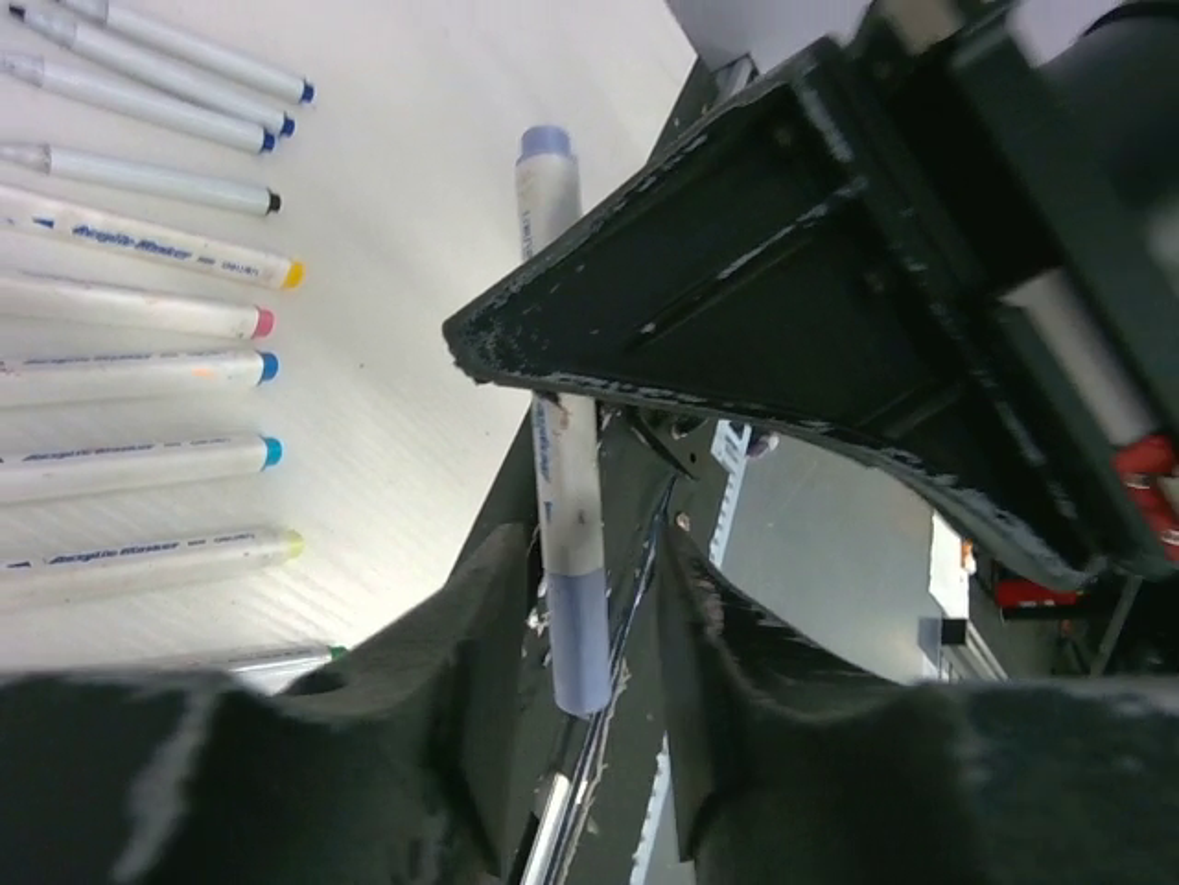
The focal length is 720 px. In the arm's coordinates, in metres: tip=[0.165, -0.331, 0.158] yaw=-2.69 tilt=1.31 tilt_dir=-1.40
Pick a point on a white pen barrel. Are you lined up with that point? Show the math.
White pen barrel: pixel (46, 474)
Going straight down, the gripper lands at: (589, 534)
Gap right in the image ≈ -0.072 m
Gap up in the image ≈ 0.025 m
Image right, in the arm's axes = (cos(yaw), sin(yaw)) = (cos(-2.69), sin(-2.69)) = (-0.900, -0.436)
Image up, in the arm's axes = (-sin(yaw), cos(yaw)) = (0.436, -0.900)
Move = gap right × image right + gap up × image up = -0.072 × (-0.900, -0.436) + 0.025 × (0.436, -0.900) = (0.076, 0.009) m
Goal = tip + move = (0.165, -0.331) + (0.076, 0.009) = (0.241, -0.322) m
Length of the move = √(0.076² + 0.009²) = 0.077 m
Lined up (within 0.02 m)? 0.077 ≥ 0.02, so no
